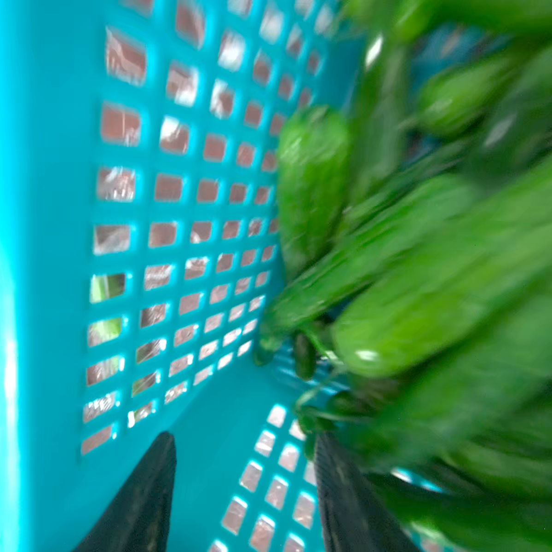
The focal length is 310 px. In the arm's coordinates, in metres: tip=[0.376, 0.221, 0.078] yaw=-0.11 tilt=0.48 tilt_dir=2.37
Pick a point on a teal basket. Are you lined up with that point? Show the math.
Teal basket: pixel (163, 98)
Going straight down, the gripper lands at: (295, 357)
Gap right in the image: about -0.014 m
Gap up in the image: about 0.090 m
Image right, in the arm's axes = (cos(yaw), sin(yaw)) = (cos(-0.11), sin(-0.11)) = (0.994, -0.110)
Image up, in the arm's axes = (-sin(yaw), cos(yaw)) = (0.110, 0.994)
Move = gap right * image right + gap up * image up = -0.014 * (0.994, -0.110) + 0.090 * (0.110, 0.994) = (-0.004, 0.091) m
Target = tip + move = (0.376, 0.221) + (-0.004, 0.091) = (0.372, 0.312) m
Length of the move = sqrt((-0.004)^2 + 0.091^2) = 0.091 m
Lined up (within 0.02 m)? 0.091 >= 0.02, so no
